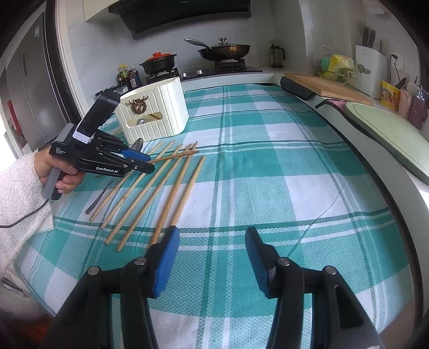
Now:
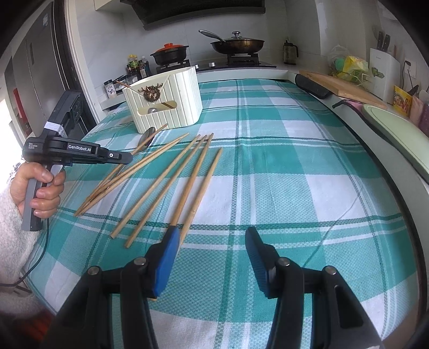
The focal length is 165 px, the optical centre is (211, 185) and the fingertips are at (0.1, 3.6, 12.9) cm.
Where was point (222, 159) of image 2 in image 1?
[204, 167]
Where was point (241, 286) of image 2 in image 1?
[220, 283]
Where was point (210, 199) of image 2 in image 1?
[192, 204]
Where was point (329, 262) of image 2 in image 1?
[307, 259]
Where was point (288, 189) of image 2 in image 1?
[266, 191]
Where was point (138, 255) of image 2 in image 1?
[134, 256]
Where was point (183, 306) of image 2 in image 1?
[168, 302]
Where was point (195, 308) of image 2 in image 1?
[178, 304]
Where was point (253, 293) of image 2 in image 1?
[231, 290]
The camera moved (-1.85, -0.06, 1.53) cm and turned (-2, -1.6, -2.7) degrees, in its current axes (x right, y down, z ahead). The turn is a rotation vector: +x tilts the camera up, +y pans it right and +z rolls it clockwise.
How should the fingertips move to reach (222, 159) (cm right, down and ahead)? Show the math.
Same point in image 1: (204, 167)
Lens distortion: small
Without the rotation = (204, 167) rotated by (2, 1.6, 2.7) degrees = (210, 161)
Parallax in x = 210 − 222 = -12 px
Pixels from centre = 210 − 211 = -1 px
Depth = (focal length × move right − pixels from centre × move ahead) / parallax = (165 × (-1.85) − (-1) × 1.53) / (-12) = (-305.25 − (-1.53)) / (-12) = -303.72 / (-12) = 25.3 cm
Right of the camera = (x − centre x) × depth / focal length = (222 − 211) × 25.3 / 165 = 1.7 cm
Down from the camera = (y − centre y) × depth / focal length = (159 − 185) × 25.3 / 165 = -4.0 cm
Offset = (right, down, depth) − fingertips = (1.7, -4.0, 25.3) − (0.1, 3.6, 12.9) = (1.6, -7.6, 12.4) cm
Would the fingertips close on that exact spot? no
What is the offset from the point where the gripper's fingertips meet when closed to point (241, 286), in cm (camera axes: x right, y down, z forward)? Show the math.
Same point in image 1: (220, 283)
Lens distortion: too large to triangulate
Depth ≈ 12.5 cm
Right of the camera ≈ 2.7 cm
Down from the camera ≈ 8.9 cm
Offset = (right, down, depth) − fingertips = (2.7, 8.9, 12.5) − (0.1, 3.6, 12.9) = (2.6, 5.3, -0.4) cm
Would the fingertips close on that exact spot? no
